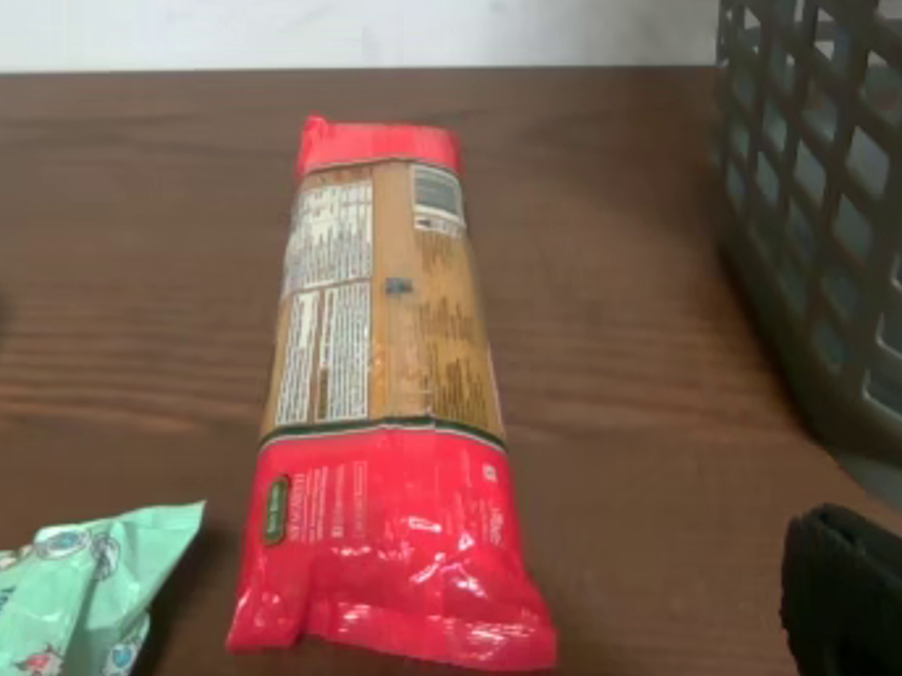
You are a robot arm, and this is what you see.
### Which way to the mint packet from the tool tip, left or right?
That's left.

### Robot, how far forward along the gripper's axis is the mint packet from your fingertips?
Approximately 78 millimeters.

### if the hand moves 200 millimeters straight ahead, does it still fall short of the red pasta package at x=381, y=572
No.

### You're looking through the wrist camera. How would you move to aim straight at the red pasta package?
5 millimeters to the right and 120 millimeters down.

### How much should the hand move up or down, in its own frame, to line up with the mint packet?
Offset is 105 millimeters down.

